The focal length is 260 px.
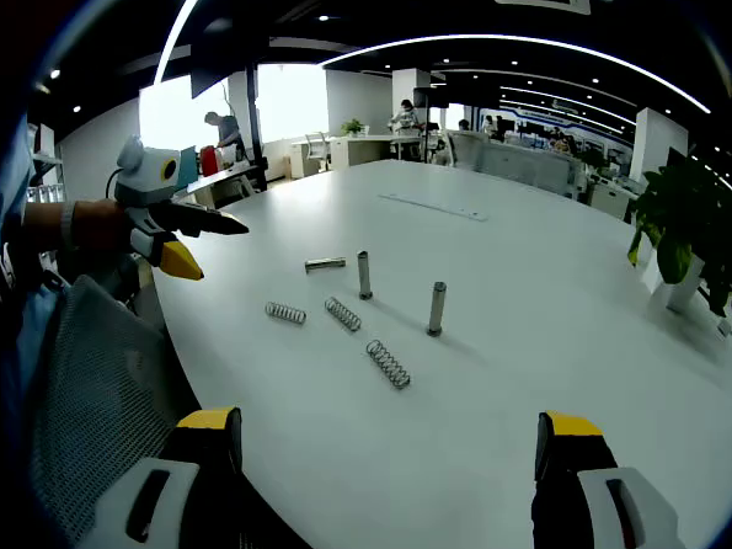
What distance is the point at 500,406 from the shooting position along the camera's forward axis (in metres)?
0.18

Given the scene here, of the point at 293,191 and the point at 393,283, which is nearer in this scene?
the point at 393,283

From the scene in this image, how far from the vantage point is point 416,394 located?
19.9 cm

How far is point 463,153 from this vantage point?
1592 mm

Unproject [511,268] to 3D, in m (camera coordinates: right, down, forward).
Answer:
(0.220, -0.011, 0.354)

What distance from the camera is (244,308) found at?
0.31m

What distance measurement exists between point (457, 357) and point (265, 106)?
15.672ft

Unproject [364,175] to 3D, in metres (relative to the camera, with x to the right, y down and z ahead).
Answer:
(-0.008, -0.371, 0.930)

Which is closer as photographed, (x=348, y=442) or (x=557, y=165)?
(x=348, y=442)

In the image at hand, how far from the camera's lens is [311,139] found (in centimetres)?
411.4

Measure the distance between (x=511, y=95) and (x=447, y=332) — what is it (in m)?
6.53

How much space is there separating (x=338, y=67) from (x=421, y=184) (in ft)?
15.87

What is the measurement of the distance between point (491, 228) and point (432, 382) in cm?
38.5

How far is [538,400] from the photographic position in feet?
0.57

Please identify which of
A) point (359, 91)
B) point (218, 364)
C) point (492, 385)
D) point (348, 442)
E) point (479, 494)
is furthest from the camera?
point (359, 91)

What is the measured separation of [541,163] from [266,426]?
1.21m

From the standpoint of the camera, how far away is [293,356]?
0.795 feet

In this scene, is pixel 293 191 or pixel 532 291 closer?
pixel 532 291

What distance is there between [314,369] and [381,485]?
12.2cm

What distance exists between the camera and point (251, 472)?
0.14 m

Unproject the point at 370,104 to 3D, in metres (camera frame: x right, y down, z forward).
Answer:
(0.049, -3.519, 4.561)

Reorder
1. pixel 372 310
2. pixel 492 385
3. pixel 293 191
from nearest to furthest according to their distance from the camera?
pixel 492 385 < pixel 372 310 < pixel 293 191

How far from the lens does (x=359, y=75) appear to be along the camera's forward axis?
163.86 inches
